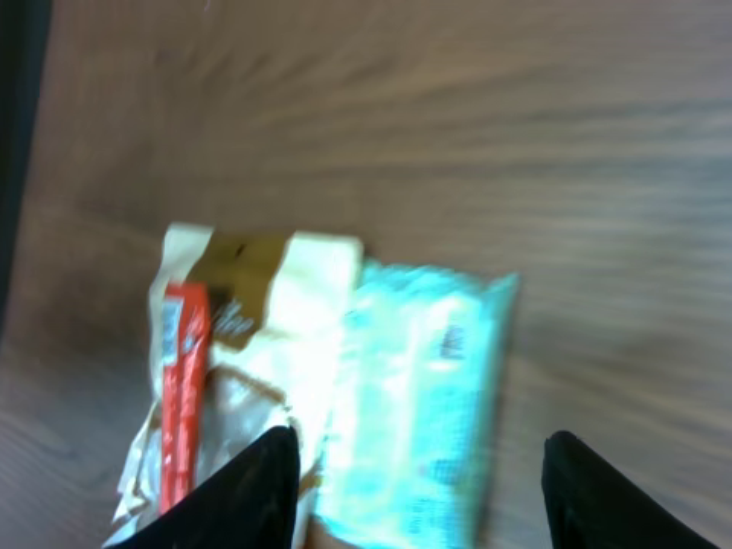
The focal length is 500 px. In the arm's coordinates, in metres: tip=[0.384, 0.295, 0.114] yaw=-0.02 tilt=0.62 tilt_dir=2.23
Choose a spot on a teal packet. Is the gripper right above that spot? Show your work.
Teal packet: at (417, 388)
Spot straight below the gripper: (545, 367)
Offset right in the image: about -0.052 m
Offset up in the image: about -0.010 m
Image right, in the arm's axes = (cos(yaw), sin(yaw)) = (cos(-0.02), sin(-0.02)) = (1.000, -0.020)
Image up, in the arm's axes = (-sin(yaw), cos(yaw)) = (0.020, 1.000)
Move = offset right * image right + offset up * image up = -0.052 * (1.000, -0.020) + (-0.010) * (0.020, 1.000) = (-0.052, -0.009) m
Target = tip + move = (0.384, 0.295) + (-0.052, -0.009) = (0.332, 0.286) m
Distance to move = sqrt((-0.052)^2 + (-0.009)^2) = 0.053 m
Lined up (within 0.02 m)? 0.053 >= 0.02, so no
